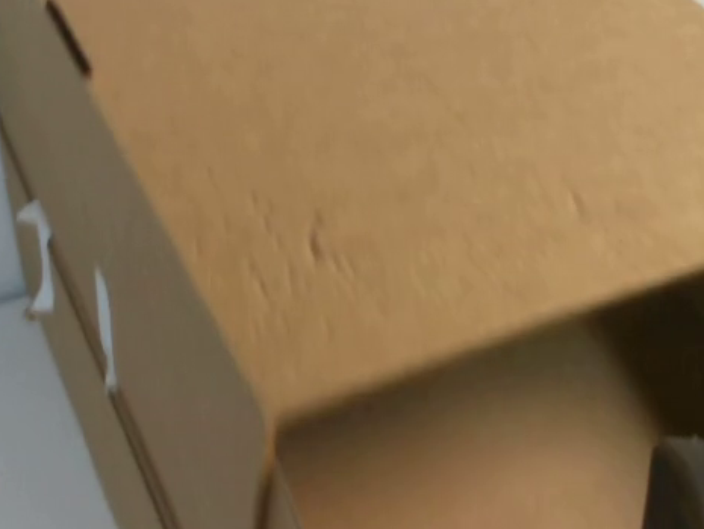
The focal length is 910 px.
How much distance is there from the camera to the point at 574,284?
0.900 feet

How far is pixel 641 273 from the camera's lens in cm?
28.3

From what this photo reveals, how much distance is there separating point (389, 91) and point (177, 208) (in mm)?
100

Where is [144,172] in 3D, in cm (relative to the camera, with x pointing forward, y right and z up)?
(28.1, -6.3, 2.8)

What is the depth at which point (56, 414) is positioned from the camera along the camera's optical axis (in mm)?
528

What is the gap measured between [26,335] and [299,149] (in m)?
0.334

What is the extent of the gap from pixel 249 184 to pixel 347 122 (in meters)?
0.050

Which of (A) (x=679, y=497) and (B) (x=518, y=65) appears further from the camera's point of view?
(B) (x=518, y=65)

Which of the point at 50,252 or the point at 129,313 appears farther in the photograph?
the point at 50,252

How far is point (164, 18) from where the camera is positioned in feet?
1.126

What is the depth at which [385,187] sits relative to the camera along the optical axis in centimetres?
29.2

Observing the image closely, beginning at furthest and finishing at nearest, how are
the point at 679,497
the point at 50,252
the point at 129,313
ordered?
the point at 50,252 > the point at 129,313 > the point at 679,497

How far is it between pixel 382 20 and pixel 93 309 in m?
0.169

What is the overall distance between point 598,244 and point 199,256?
125 millimetres

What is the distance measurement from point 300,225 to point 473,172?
0.221 feet

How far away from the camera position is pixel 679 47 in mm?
388

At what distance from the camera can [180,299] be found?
26.7cm

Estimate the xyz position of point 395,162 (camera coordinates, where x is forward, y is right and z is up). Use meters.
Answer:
(0.302, 0.014, 0.033)

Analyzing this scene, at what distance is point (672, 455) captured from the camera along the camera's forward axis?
10.9 cm

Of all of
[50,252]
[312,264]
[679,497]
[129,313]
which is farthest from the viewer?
[50,252]

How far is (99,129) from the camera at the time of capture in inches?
12.04

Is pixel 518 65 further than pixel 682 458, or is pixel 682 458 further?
pixel 518 65

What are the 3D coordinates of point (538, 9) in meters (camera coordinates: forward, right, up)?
(0.392, 0.078, 0.107)
